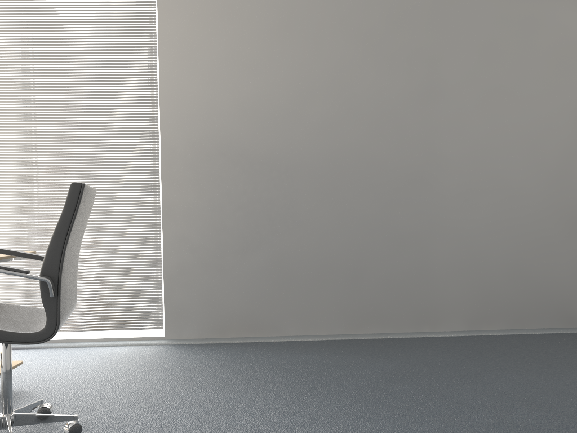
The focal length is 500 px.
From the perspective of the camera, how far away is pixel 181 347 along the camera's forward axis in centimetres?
343

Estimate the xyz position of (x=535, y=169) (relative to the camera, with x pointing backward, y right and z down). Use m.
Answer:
(-3.62, 1.79, -0.34)

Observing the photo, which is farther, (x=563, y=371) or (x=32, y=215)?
(x=32, y=215)

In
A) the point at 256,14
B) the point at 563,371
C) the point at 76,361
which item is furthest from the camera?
the point at 256,14

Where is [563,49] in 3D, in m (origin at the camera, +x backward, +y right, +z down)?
(-3.62, 2.00, -1.21)

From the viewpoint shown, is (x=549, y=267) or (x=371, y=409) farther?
(x=549, y=267)

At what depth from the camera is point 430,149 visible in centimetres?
359

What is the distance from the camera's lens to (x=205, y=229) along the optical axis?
3538 millimetres

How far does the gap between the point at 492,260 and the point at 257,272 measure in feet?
5.59

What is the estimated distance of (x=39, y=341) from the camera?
1840 mm

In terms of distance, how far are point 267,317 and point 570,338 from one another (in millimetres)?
2110

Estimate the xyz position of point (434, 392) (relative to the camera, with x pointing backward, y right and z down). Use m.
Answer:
(-2.50, 0.73, 0.88)

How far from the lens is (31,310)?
2200 millimetres

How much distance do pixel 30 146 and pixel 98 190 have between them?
0.57 m

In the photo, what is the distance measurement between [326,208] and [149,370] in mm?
1583

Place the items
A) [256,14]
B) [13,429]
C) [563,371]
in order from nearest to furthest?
[13,429]
[563,371]
[256,14]

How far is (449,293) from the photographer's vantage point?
361 centimetres

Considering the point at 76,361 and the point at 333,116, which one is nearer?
the point at 76,361

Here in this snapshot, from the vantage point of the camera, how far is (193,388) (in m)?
2.63

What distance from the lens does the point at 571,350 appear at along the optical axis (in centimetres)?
316

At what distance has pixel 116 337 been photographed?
11.6ft

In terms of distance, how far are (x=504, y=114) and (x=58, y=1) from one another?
130 inches

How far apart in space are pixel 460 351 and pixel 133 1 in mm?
3279
